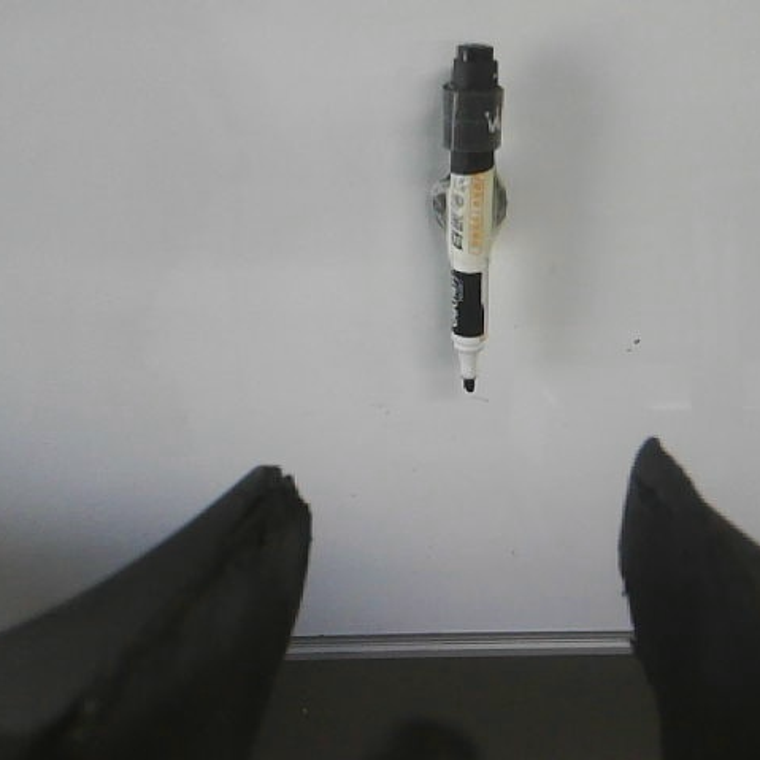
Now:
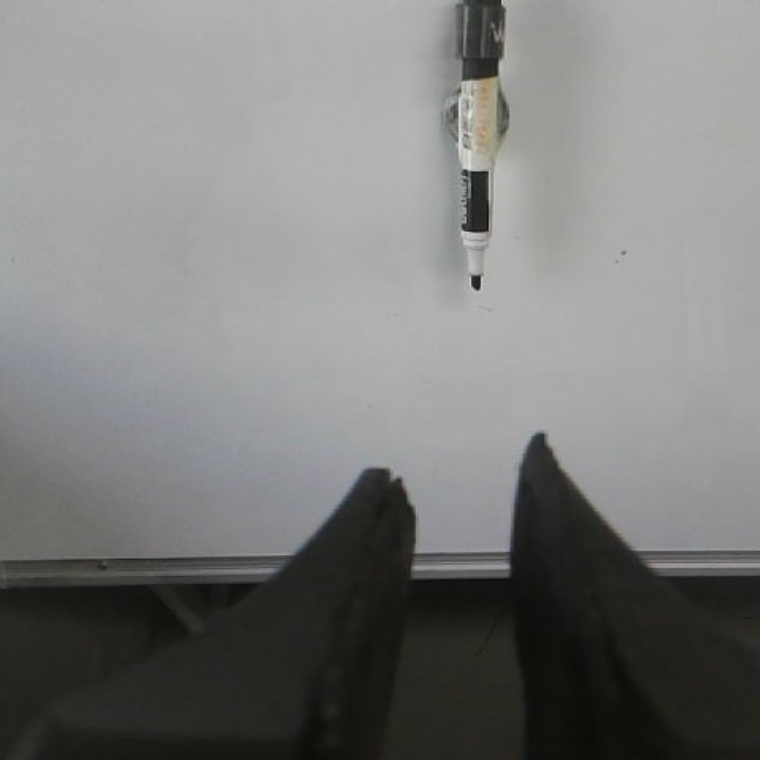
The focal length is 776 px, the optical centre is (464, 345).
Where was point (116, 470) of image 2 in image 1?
[81, 562]
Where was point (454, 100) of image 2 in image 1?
[442, 189]
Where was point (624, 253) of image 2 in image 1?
[636, 341]
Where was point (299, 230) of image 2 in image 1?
[268, 323]
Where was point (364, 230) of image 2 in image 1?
[342, 322]
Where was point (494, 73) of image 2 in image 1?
[489, 166]
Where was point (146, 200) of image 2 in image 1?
[92, 294]
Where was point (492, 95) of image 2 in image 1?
[487, 190]
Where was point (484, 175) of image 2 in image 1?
[478, 276]
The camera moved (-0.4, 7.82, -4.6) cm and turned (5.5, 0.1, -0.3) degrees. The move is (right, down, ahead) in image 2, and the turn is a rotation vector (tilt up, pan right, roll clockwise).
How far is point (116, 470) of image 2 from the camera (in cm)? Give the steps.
Same point in image 1: (81, 562)
Lens distortion: small
With the camera's turn undone = (81, 562) rotated by (-5.5, -0.1, 0.3) degrees = (66, 643)
Disparity in y = 643 - 470 = 173 px
Pixels from centre = 643 - 345 = 298 px
Depth = (focal length × move down - pixels from centre × move ahead) / disparity = (776 × 7.82 - 298 × (-4.6)) / 173 = (6068.32 - (-1370.8)) / 173 = 7439.12 / 173 = 43.0 cm
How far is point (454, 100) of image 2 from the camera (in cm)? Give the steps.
Same point in image 1: (442, 189)
Lens distortion: small
With the camera's turn undone = (442, 189) rotated by (-5.5, -0.1, 0.3) degrees = (442, 265)
Disparity in y = 265 - 100 = 165 px
Pixels from centre = 265 - 345 = -80 px
Depth = (focal length × move down - pixels from centre × move ahead) / disparity = (776 × 7.82 - (-80) × (-4.6)) / 165 = (6068.32 - 368) / 165 = 5700.32 / 165 = 34.5 cm
